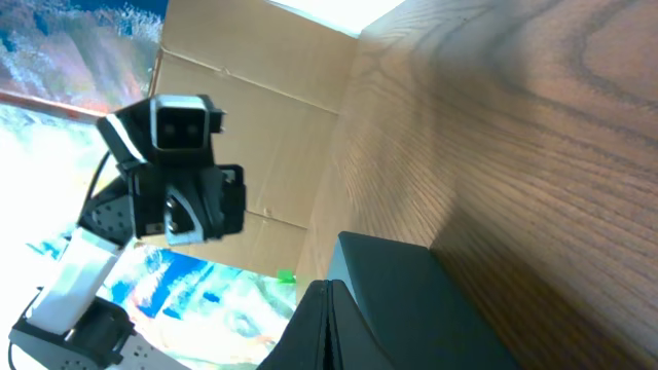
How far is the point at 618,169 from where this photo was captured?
147mm

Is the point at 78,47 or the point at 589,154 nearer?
the point at 589,154

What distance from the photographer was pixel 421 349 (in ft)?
0.55

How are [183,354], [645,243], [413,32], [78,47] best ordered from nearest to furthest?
[645,243]
[413,32]
[78,47]
[183,354]

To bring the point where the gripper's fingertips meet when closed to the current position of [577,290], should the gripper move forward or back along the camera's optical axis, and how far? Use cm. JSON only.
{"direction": "forward", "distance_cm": 5.9}

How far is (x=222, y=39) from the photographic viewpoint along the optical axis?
90.9 centimetres

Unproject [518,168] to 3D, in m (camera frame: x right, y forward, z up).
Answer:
(0.121, 0.208, 0.010)

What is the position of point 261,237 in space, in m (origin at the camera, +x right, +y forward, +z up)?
(-0.213, 1.104, -0.180)

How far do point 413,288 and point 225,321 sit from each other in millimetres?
1138

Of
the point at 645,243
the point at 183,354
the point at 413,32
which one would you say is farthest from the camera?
the point at 183,354

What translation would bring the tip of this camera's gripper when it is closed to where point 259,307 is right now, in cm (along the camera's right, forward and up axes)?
(-23.7, 109.4, -40.9)

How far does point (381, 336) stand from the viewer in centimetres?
17.0

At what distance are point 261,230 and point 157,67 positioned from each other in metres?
0.57

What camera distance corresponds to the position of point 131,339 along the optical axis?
1.707 ft

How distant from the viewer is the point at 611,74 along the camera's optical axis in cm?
16.0

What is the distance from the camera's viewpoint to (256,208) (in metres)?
1.07

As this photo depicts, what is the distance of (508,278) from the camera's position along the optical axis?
0.20m

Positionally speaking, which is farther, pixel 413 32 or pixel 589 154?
pixel 413 32

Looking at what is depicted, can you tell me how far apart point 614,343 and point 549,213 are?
0.217 ft

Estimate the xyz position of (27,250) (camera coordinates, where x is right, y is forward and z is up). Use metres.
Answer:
(-0.977, 1.080, -0.218)

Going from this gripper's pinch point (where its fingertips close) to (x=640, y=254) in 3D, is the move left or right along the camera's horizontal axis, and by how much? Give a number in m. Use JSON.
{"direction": "right", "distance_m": 0.125}

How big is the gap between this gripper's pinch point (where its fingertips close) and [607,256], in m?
0.13

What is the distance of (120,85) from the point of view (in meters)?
0.94

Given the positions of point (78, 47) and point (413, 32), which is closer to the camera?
point (413, 32)

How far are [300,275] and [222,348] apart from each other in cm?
47.5

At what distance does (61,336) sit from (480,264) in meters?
0.52

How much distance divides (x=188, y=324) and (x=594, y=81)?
1321 mm
